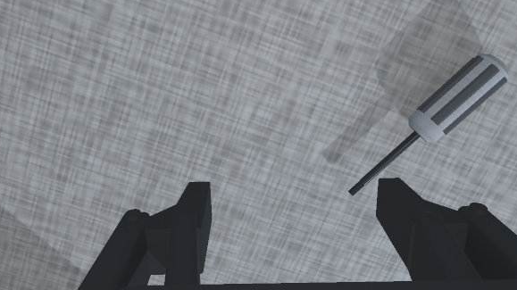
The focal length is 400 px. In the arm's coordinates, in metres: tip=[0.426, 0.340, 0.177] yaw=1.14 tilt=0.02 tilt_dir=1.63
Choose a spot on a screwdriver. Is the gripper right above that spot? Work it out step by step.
Screwdriver: at (447, 106)
Spot straight below the gripper: (272, 117)
Gap right in the image: about 0.096 m
Gap up in the image: about 0.010 m
Image right, in the arm's axes = (cos(yaw), sin(yaw)) = (cos(1.14), sin(1.14)) = (0.418, 0.909)
Image up, in the arm's axes = (-sin(yaw), cos(yaw)) = (-0.909, 0.418)
Move = gap right * image right + gap up * image up = 0.096 * (0.418, 0.909) + 0.010 * (-0.909, 0.418) = (0.031, 0.091) m
New position = tip + move = (0.426, 0.340) + (0.031, 0.091) = (0.457, 0.431) m
Distance to move = sqrt(0.031^2 + 0.091^2) = 0.096 m
Lined up (within 0.02 m)? 0.096 >= 0.02, so no
